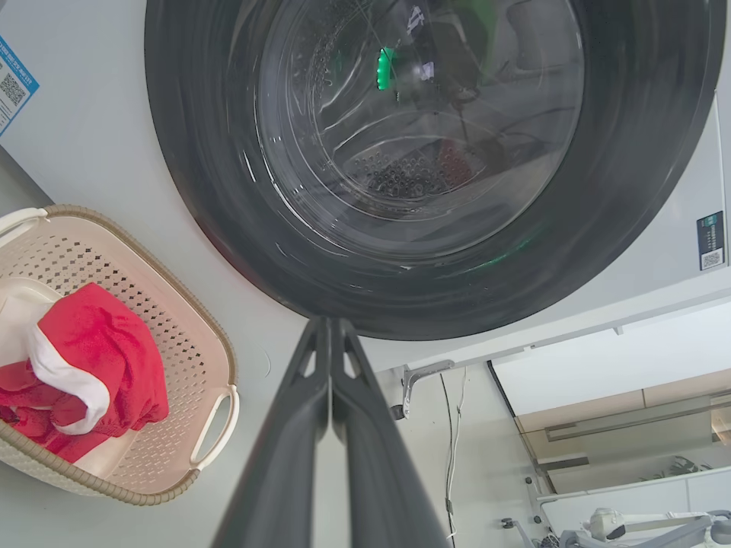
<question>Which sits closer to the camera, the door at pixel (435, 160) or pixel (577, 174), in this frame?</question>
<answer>pixel (577, 174)</answer>
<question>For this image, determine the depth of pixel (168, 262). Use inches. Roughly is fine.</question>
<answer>18</answer>
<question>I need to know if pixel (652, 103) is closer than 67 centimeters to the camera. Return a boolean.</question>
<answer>true</answer>
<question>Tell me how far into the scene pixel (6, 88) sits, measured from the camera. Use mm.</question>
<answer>351</answer>
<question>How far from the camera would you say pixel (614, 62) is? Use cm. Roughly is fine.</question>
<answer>29</answer>
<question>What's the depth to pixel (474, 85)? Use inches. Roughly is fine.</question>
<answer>14</answer>
